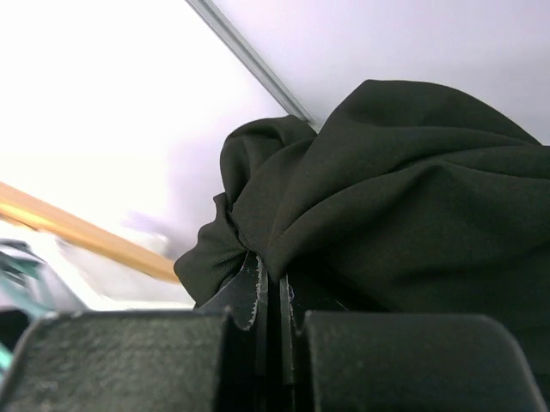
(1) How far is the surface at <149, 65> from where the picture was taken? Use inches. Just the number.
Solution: 24.8
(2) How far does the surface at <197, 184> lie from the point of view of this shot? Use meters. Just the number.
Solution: 0.756
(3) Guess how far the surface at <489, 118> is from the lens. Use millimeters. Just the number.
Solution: 157
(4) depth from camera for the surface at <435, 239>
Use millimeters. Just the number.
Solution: 124
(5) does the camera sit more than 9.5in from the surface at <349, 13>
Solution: Yes.
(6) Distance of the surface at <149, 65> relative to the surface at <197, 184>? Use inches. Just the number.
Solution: 10.1
